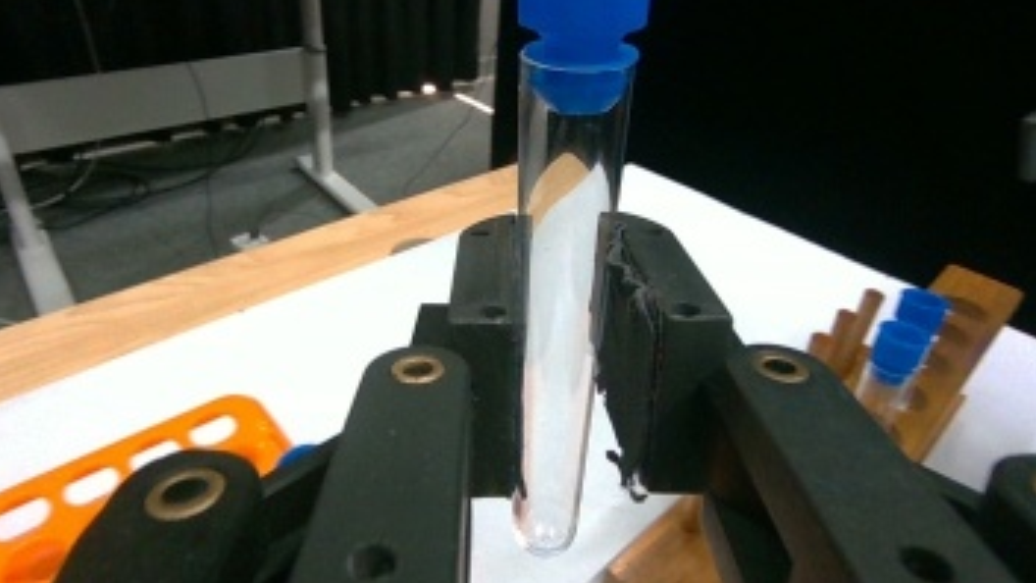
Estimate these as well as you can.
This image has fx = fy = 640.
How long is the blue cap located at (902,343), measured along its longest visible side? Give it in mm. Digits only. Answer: 22
